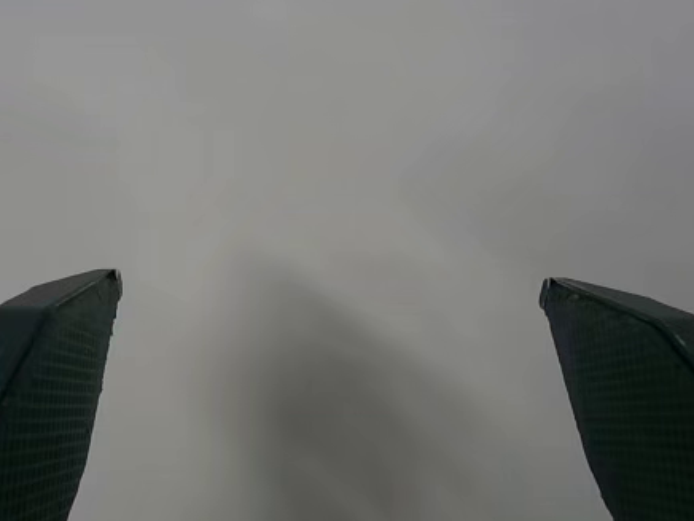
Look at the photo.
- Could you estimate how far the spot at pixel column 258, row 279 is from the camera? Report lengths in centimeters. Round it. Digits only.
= 15
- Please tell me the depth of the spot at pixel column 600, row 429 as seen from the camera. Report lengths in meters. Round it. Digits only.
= 0.09
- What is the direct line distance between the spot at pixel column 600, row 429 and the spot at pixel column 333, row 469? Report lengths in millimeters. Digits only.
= 55
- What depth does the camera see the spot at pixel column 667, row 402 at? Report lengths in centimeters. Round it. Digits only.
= 7
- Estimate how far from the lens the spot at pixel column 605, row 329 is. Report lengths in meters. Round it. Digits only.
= 0.09
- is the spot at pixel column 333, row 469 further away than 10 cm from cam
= yes
